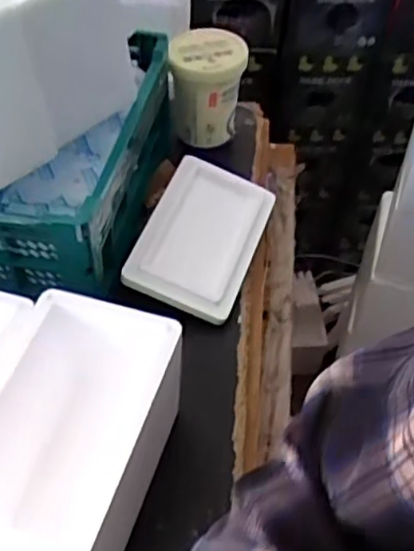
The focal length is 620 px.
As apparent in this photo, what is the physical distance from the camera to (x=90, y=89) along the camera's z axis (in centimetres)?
82.4

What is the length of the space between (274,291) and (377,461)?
0.710m

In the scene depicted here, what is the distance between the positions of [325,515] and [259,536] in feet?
0.119

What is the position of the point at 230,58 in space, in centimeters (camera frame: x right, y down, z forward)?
(3.0, -29.7, 96.2)

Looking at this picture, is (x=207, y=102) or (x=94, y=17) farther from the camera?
(x=207, y=102)

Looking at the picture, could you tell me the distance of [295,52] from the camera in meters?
1.295

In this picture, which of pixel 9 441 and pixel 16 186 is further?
pixel 16 186

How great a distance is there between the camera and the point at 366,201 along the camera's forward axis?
4.988 ft

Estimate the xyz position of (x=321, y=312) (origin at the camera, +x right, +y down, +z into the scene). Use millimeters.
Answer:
(291, 102, 1619)

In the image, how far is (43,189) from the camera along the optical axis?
0.787 m

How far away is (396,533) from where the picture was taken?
0.973ft

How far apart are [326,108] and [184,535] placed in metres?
1.025

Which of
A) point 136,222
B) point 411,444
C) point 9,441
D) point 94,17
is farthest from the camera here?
point 136,222

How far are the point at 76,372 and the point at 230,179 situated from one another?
0.435 m

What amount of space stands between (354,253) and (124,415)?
114.4cm

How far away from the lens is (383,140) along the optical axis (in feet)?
4.727

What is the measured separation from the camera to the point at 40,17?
2.256 ft

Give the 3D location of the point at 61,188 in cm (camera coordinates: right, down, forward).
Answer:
(-18.1, -10.3, 79.3)

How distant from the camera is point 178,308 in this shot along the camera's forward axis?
796mm

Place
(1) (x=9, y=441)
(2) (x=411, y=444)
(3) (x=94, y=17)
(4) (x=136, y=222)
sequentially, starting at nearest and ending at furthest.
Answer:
(2) (x=411, y=444) < (1) (x=9, y=441) < (3) (x=94, y=17) < (4) (x=136, y=222)

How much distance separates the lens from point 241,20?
4.160 ft

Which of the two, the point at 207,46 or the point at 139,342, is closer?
the point at 139,342

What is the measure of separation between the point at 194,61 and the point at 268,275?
1.111 ft
